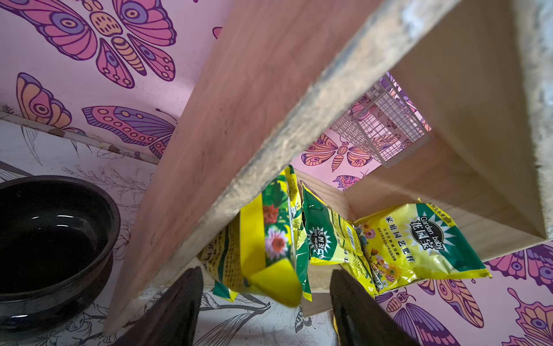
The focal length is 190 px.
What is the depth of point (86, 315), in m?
0.25
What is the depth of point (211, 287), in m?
0.16
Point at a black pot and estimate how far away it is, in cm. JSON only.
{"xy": [58, 213], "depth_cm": 18.5}
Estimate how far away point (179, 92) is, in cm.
37.3
